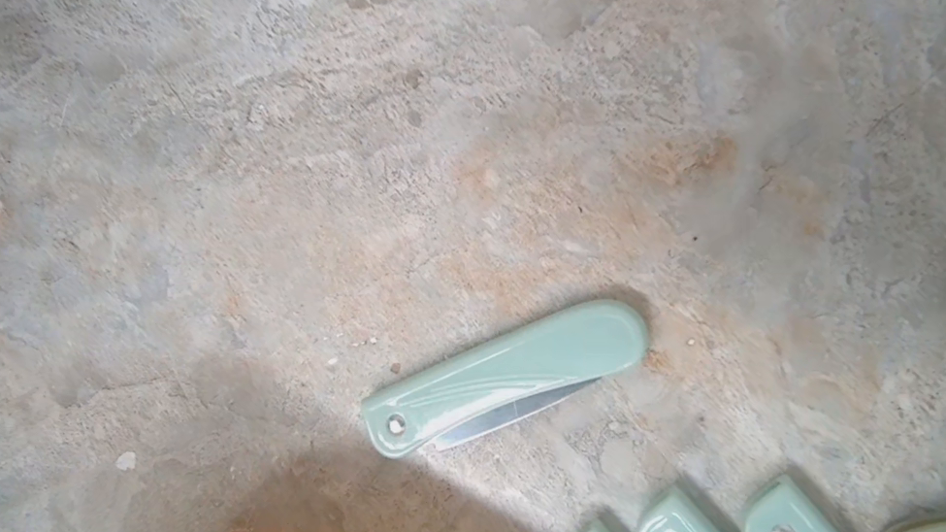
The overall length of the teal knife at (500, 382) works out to 10.0 cm.
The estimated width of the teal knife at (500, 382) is 2.7 cm.
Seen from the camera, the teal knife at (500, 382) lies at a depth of 21.5 cm.
